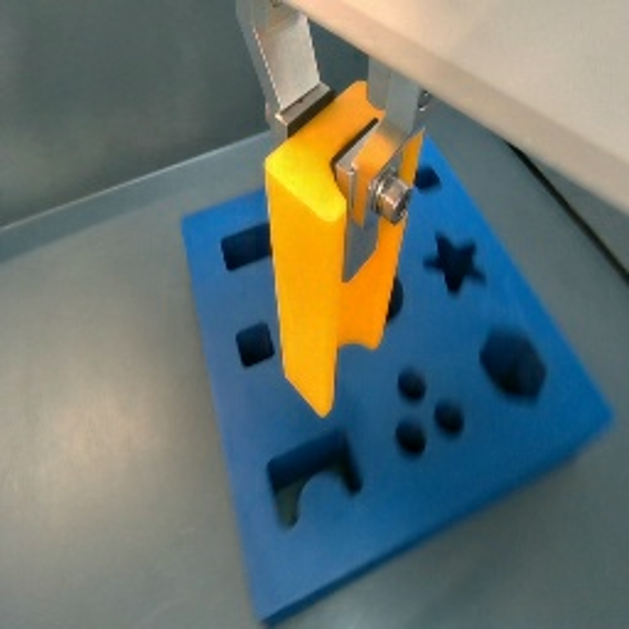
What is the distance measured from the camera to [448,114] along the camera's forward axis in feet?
1.467

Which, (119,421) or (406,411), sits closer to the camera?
(406,411)

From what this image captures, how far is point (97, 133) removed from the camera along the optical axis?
37.5 cm

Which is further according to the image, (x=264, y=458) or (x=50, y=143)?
(x=50, y=143)

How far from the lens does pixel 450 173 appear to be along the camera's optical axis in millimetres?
328

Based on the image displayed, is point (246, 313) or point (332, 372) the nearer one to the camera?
point (332, 372)

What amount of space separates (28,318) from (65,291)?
0.109 feet

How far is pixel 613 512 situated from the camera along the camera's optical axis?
254 millimetres

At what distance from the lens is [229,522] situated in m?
0.257

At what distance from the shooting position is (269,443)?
23.0 cm

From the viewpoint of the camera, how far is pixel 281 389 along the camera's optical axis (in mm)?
245

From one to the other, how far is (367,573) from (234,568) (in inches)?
3.34

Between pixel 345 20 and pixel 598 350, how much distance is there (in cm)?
32.5

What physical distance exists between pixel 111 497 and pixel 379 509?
18.5 cm

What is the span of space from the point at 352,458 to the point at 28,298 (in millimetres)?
311

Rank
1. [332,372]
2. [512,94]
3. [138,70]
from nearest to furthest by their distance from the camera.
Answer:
[512,94] → [332,372] → [138,70]

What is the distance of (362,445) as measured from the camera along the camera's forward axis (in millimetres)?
227

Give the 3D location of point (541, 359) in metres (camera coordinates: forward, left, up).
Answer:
(0.249, -0.153, -0.022)

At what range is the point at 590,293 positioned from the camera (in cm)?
33.2

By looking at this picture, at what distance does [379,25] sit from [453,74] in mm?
18

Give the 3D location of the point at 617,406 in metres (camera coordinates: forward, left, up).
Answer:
(0.286, -0.234, -0.052)

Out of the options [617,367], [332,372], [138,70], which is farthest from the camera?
[138,70]

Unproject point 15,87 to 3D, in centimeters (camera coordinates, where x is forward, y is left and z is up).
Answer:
(33.2, 25.5, 14.9)
